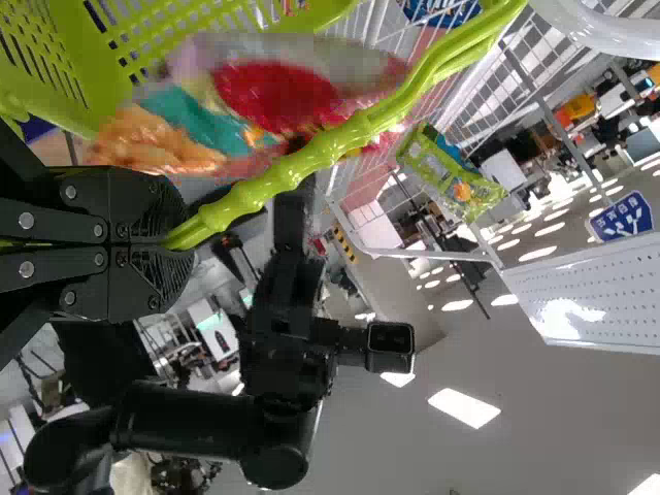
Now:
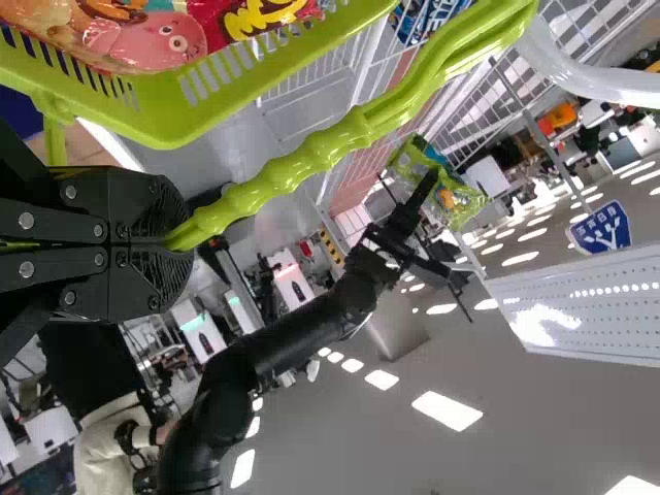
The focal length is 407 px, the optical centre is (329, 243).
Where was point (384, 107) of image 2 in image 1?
moved
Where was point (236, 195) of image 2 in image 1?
moved
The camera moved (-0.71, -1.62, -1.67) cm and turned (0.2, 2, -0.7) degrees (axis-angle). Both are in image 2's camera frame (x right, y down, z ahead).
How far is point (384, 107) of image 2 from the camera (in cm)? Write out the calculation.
In image 1: it moved, so can't triangulate
Depth ≈ 17.8 cm
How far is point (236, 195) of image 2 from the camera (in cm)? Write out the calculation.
In image 1: it moved, so can't triangulate
Depth ≈ 17.5 cm
